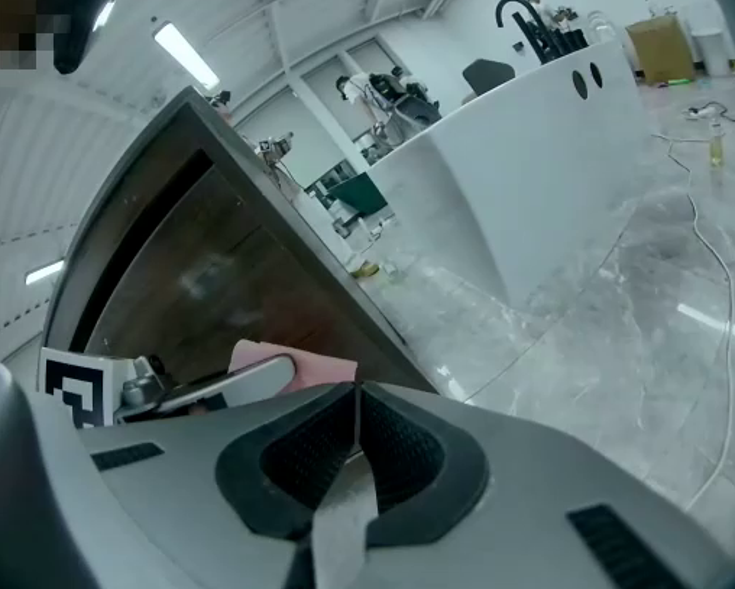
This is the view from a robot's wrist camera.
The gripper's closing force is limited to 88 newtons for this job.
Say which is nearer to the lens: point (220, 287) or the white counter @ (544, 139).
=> point (220, 287)
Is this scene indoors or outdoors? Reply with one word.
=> Indoors
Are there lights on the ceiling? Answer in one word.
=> Yes
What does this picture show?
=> A wide-angle view past a grey gripper with black jaws, with a dark panel, something pink and a curved white counter in a bright room with a shiny floor.
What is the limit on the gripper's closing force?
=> 88 newtons
